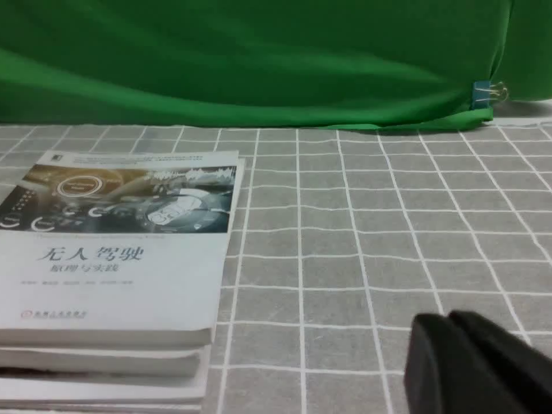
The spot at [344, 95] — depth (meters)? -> 0.639
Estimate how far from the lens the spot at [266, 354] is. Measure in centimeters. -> 32.9
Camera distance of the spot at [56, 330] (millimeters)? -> 293
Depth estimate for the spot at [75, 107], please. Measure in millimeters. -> 649
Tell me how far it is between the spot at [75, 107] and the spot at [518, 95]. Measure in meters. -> 0.545
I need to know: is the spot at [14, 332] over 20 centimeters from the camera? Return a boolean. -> True
